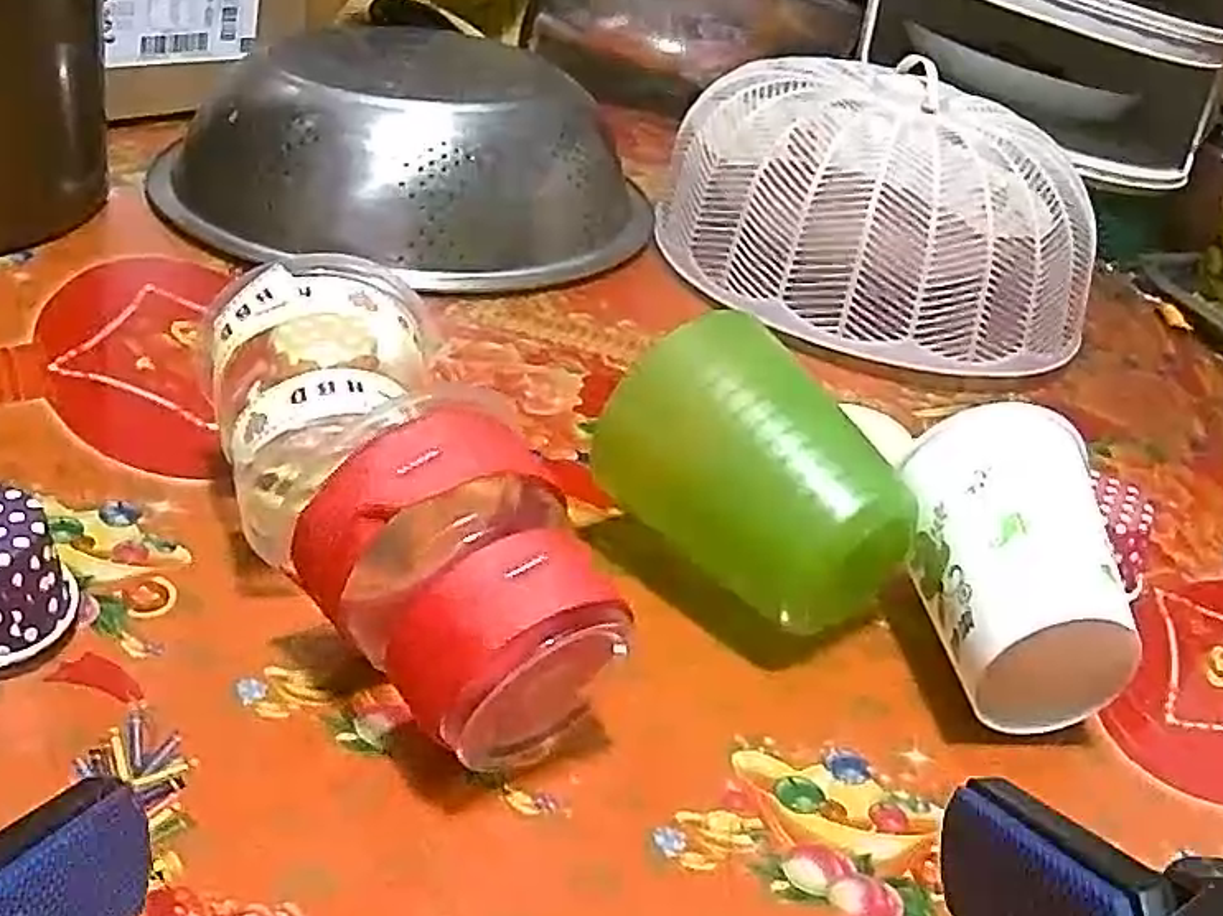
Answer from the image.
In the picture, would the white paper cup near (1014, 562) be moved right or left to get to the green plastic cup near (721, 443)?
Left

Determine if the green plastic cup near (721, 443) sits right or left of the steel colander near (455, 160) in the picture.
Right

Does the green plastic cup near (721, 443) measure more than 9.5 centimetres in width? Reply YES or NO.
NO

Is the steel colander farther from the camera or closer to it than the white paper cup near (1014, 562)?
Farther

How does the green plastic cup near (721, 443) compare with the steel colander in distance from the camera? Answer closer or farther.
Closer

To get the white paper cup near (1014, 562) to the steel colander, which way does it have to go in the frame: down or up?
Up

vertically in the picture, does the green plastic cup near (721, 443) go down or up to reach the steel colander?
Up

